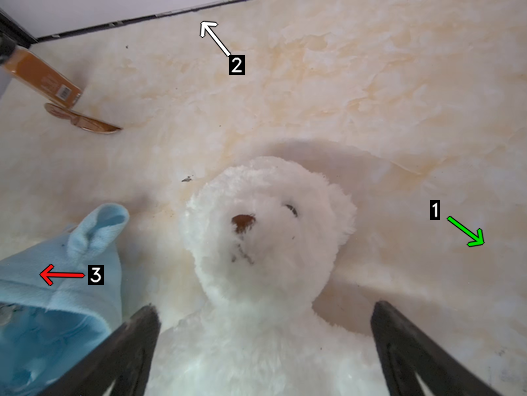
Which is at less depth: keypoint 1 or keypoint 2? Keypoint 1.
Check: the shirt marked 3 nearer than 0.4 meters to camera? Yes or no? Yes.
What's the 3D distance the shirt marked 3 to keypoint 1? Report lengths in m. 0.367 meters.
